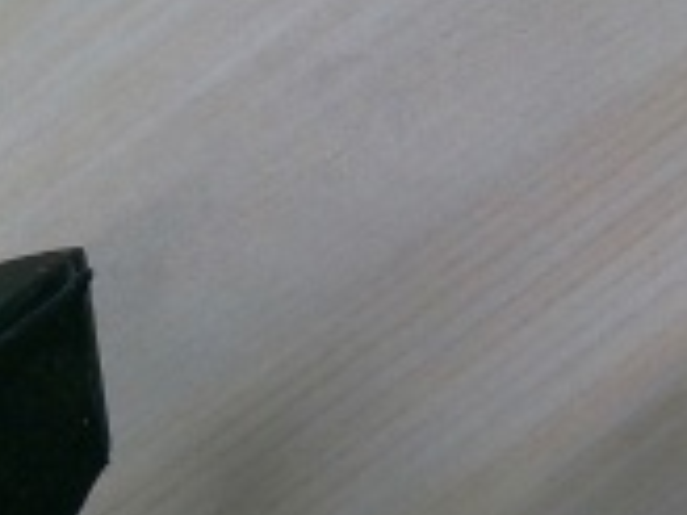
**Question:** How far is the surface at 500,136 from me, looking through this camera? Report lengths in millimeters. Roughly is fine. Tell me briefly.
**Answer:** The surface at 500,136 sits about 128 millimetres away.

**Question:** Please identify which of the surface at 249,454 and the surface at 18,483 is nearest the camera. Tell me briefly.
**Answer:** the surface at 18,483

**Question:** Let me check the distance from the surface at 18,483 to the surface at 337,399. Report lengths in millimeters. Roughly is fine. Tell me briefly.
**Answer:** They're about 48 millimetres apart.

